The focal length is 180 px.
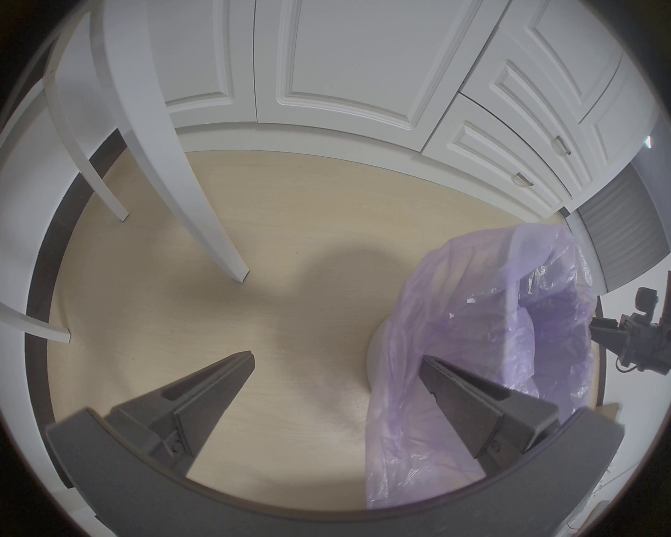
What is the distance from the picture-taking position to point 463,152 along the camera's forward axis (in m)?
0.367

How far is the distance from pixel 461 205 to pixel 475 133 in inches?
8.93

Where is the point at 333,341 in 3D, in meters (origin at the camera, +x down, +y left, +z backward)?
(0.113, 0.002, -0.269)

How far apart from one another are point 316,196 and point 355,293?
224mm

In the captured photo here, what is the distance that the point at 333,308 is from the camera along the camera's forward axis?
28.9 cm

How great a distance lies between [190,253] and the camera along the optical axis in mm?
275

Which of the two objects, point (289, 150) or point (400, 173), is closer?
point (289, 150)

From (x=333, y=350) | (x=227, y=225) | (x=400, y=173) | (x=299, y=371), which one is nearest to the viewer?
(x=299, y=371)

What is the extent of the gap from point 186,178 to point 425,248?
419 mm

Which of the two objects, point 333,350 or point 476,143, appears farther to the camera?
point 476,143

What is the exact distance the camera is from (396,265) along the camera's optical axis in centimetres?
34.4

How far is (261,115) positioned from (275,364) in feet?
1.606

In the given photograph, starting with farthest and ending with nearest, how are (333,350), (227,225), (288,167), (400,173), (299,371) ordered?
(400,173)
(288,167)
(227,225)
(333,350)
(299,371)

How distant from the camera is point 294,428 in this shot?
0.689ft

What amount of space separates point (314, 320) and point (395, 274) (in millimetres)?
173

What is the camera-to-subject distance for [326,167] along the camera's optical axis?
41.8 centimetres

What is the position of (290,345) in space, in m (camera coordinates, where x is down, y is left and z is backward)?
(0.115, 0.066, -0.255)

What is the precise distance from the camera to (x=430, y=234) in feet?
1.313

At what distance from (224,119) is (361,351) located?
0.559 meters

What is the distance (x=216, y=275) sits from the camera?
27.2 cm

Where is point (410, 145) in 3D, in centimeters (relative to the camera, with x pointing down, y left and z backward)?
(-30.7, -18.9, -38.0)

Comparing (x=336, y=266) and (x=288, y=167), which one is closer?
(x=336, y=266)

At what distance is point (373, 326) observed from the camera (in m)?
0.290
